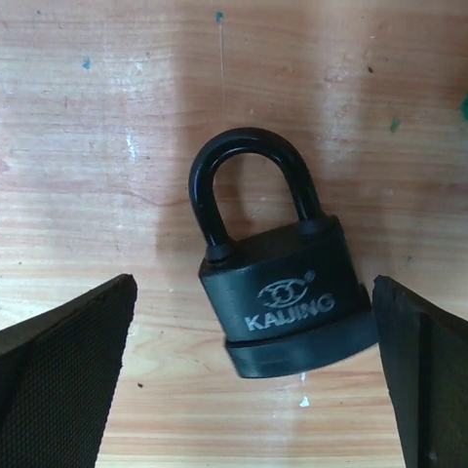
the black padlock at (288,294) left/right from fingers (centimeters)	right by 1.2
